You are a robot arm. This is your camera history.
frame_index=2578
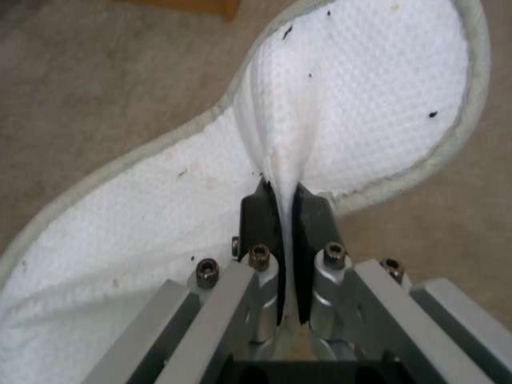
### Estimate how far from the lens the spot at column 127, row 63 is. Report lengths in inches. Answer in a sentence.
The spot at column 127, row 63 is at a depth of 17.7 inches.

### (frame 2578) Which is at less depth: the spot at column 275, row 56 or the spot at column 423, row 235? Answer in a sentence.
Out of the spot at column 275, row 56 and the spot at column 423, row 235, closest to the camera is the spot at column 275, row 56.

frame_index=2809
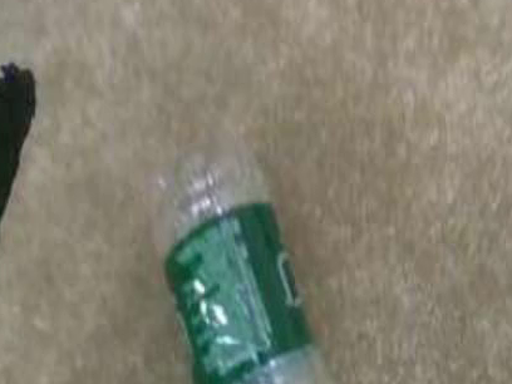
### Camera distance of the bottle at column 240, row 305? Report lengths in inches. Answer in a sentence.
The distance from the camera to the bottle at column 240, row 305 is 10.6 inches.

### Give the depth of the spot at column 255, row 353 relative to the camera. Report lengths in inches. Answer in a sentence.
Seen from the camera, the spot at column 255, row 353 lies at a depth of 10.6 inches.

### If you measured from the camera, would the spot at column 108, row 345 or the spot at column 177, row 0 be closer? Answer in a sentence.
Measured from the camera, the closer of the spot at column 108, row 345 and the spot at column 177, row 0 is the spot at column 108, row 345.

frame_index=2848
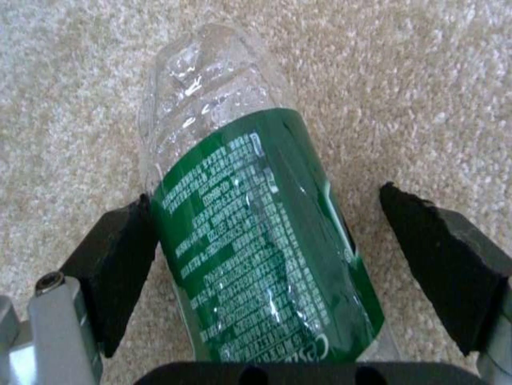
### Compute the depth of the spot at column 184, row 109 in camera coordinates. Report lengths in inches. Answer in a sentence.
The distance from the camera to the spot at column 184, row 109 is 4.0 inches.

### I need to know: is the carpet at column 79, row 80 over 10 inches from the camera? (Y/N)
N

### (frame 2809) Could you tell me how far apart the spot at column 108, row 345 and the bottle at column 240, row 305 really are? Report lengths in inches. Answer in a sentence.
The straight-line distance between the spot at column 108, row 345 and the bottle at column 240, row 305 is 3.5 inches.

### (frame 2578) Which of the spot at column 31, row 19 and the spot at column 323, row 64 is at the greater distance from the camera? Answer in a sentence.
Of the pair the spot at column 31, row 19 and the spot at column 323, row 64, the one farther out is the spot at column 31, row 19.

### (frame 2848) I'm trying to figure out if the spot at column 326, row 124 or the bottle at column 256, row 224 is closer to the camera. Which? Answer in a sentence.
Weighing the spot at column 326, row 124 against the bottle at column 256, row 224 for camera distance, the nearer is the bottle at column 256, row 224.

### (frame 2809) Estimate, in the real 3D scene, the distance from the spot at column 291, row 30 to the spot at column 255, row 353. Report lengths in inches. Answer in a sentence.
As the crow flies, the spot at column 291, row 30 to the spot at column 255, row 353 is 6.2 inches.

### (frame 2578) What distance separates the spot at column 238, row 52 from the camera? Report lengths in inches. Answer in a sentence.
Measured from the camera, the spot at column 238, row 52 is 18.1 inches away.

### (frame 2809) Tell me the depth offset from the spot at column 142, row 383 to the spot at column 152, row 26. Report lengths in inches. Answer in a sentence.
With the spot at column 142, row 383 set to zero depth, the spot at column 152, row 26 sits at 2.1 inches.

